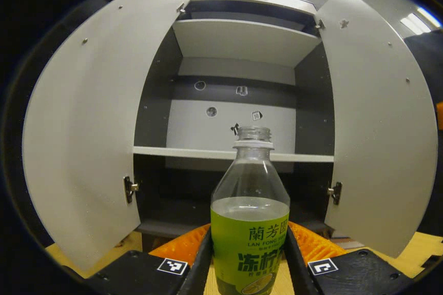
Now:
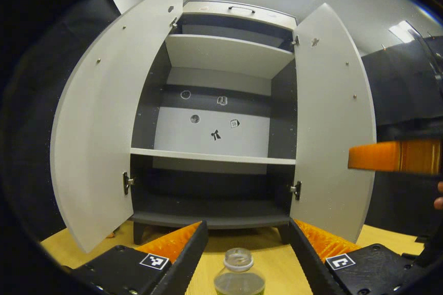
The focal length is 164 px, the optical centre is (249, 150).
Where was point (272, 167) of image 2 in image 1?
[300, 166]
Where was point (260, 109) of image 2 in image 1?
[284, 99]
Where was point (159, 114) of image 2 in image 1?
[171, 107]
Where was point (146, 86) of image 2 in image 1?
[151, 75]
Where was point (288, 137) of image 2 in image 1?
[319, 130]
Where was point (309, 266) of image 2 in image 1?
on the gripper
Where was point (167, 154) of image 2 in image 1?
[180, 153]
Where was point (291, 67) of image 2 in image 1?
[317, 52]
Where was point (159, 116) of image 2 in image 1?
[171, 110]
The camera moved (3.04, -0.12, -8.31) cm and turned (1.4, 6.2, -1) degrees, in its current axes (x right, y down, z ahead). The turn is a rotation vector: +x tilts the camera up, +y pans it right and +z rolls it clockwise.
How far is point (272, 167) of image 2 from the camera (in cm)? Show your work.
Same point in image 1: (300, 166)
Lens distortion: small
Corrected for the turn = (300, 166) rotated by (-1.4, -6.2, 1) degrees = (281, 170)
Parallax in x = 281 - 272 = 9 px, too small to triangulate
Depth ≈ 64.7 cm
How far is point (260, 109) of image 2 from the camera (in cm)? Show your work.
Same point in image 1: (284, 99)
Lens distortion: too large to triangulate
Depth ≈ 73.0 cm
